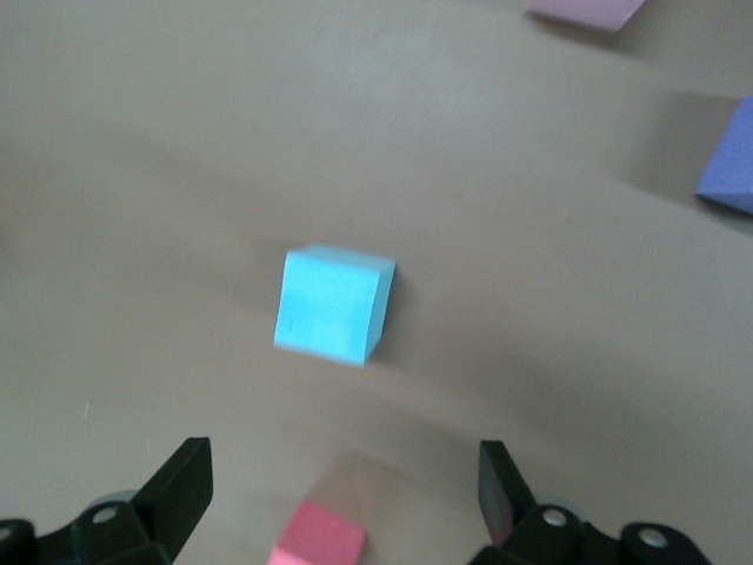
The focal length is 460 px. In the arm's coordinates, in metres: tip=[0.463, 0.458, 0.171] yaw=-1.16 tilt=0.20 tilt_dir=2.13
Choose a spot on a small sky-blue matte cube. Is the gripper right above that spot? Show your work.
Small sky-blue matte cube: pixel (335, 288)
Spot straight below the gripper: (410, 330)
Offset right in the picture ≈ -0.038 m
Offset up in the picture ≈ 0.040 m
Picture right, in the arm's axes = (cos(yaw), sin(yaw)) = (cos(-1.16), sin(-1.16)) = (0.399, -0.917)
Picture up, in the arm's axes = (-sin(yaw), cos(yaw)) = (0.917, 0.399)
Move = offset right × picture right + offset up × picture up = -0.038 × (0.399, -0.917) + 0.040 × (0.917, 0.399) = (0.022, 0.051) m
Target = tip + move = (0.463, 0.458) + (0.022, 0.051) = (0.485, 0.509) m
Distance to move = √(0.022² + 0.051²) = 0.056 m
Lined up (within 0.02 m)? 0.056 ≥ 0.02, so no
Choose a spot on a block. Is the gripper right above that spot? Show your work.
Block: pixel (725, 183)
Spot straight below the gripper: (410, 330)
Offset right in the picture ≈ 0.180 m
Offset up in the picture ≈ 0.100 m
Picture right, in the arm's axes = (cos(yaw), sin(yaw)) = (cos(-1.16), sin(-1.16)) = (0.399, -0.917)
Picture up, in the arm's axes = (-sin(yaw), cos(yaw)) = (0.917, 0.399)
Move = offset right × picture right + offset up × picture up = 0.180 × (0.399, -0.917) + 0.100 × (0.917, 0.399) = (0.164, -0.125) m
Target = tip + move = (0.463, 0.458) + (0.164, -0.125) = (0.627, 0.333) m
Distance to move = √(0.164² + (-0.125)²) = 0.206 m
Lined up (within 0.02 m)? 0.206 ≥ 0.02, so no
